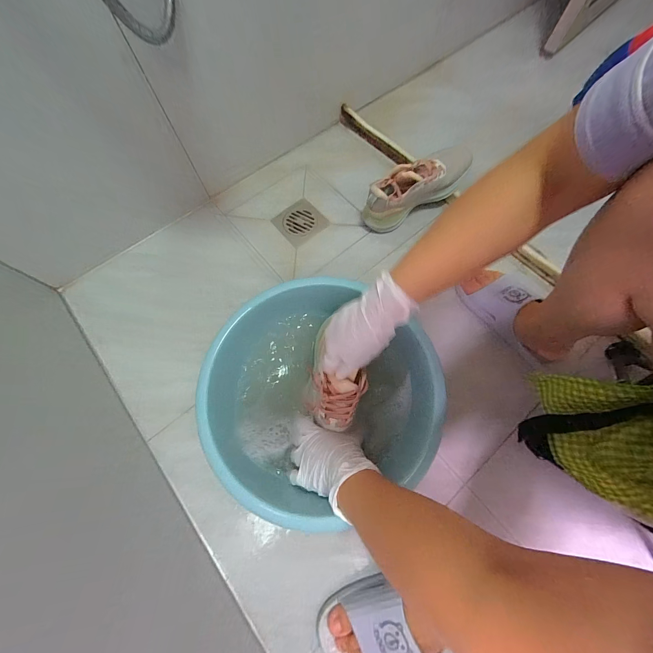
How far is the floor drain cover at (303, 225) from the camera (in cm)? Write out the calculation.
Endpoints: (283, 235), (318, 210)
Actual span ≈ 10.2 cm
Span in the image = √((318 - 283)² + (235 - 210)²) = 43 px
Focal length ≈ 280 px
Distance = focal length · actual span / span in the image = 280 · 10.2 / 43 = 66.4 cm
